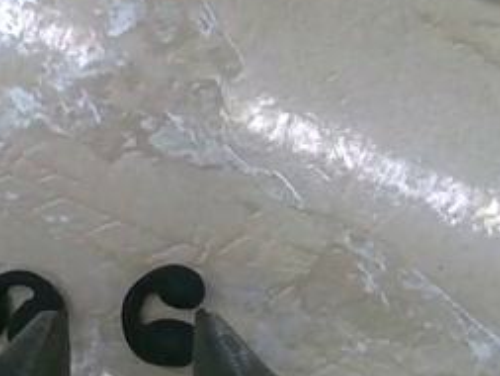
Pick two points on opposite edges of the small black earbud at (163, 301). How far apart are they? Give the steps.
Real size ≈ 2.6 cm
Edge pixels: (151, 363), (170, 266)
Apparent size = √((170 - 151)² + (363 - 266)²) = 99 px
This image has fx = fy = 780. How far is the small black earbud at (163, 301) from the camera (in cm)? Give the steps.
Distance from the camera = focal length · real size / apparent size = 780 · 2.6 / 99 = 20.5 cm
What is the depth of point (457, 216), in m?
0.201
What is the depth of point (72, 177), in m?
0.215
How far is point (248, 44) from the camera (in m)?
0.209
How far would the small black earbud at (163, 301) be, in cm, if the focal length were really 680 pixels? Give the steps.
Distance from the camera = focal length · real size / apparent size = 680 · 2.6 / 99 = 17.9 cm
